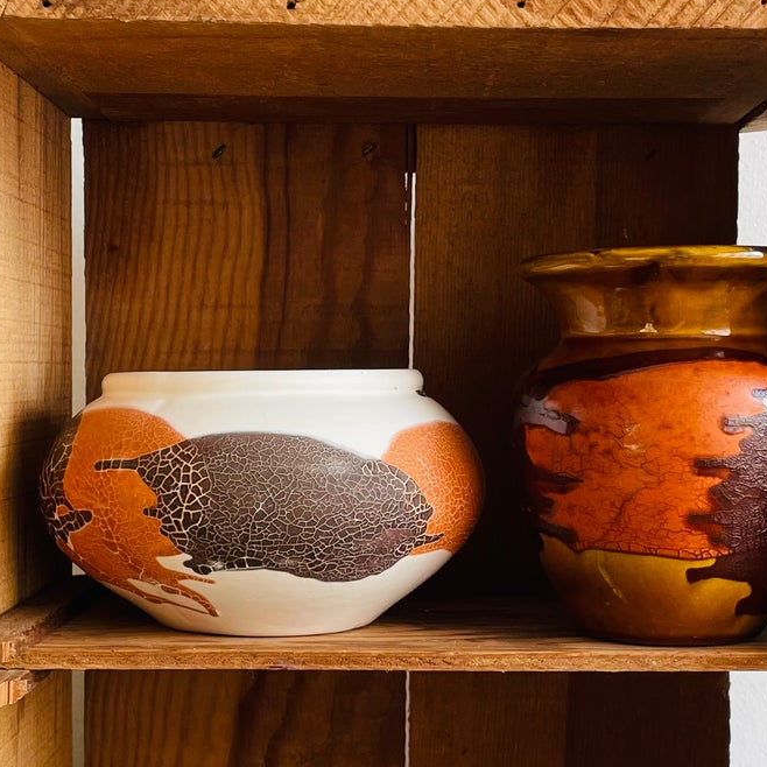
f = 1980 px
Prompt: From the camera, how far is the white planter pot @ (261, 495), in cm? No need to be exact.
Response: 61 cm

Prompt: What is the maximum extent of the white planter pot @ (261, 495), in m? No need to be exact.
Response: 0.14 m

